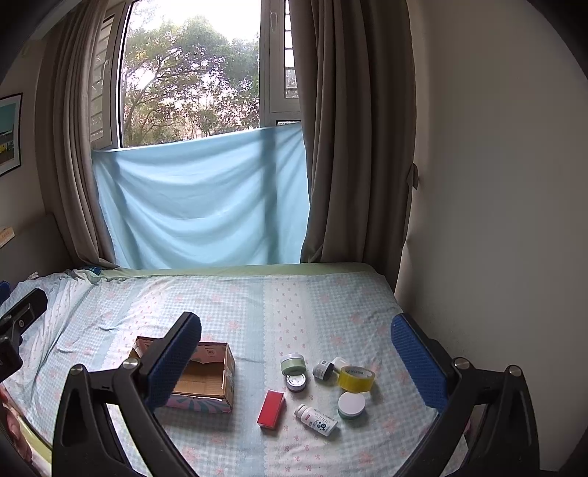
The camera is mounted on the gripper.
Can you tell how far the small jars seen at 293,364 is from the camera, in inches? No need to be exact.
21 in

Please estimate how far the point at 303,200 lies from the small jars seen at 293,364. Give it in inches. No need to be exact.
32 in

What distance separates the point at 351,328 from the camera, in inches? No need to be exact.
28 in

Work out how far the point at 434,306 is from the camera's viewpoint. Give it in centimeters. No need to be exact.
75 cm

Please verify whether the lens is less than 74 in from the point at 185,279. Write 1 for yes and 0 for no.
1

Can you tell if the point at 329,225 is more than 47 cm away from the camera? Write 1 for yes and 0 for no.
1

